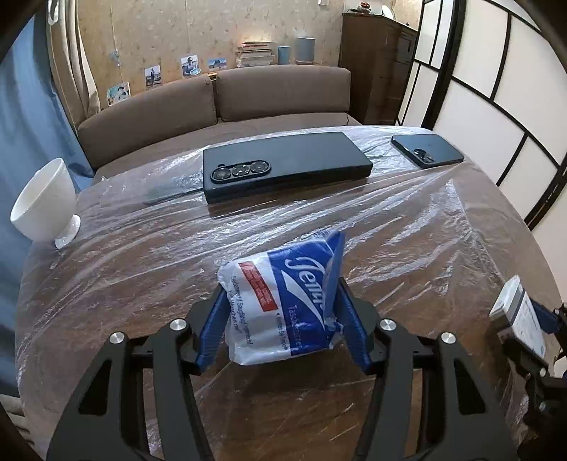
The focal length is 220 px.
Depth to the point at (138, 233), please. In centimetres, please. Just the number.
15.5
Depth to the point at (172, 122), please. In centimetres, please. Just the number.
107.8
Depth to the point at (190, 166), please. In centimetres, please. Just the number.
20.9
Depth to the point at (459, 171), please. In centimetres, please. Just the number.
22.9
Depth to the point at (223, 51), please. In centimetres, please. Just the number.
109.0
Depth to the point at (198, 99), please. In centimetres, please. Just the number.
106.5
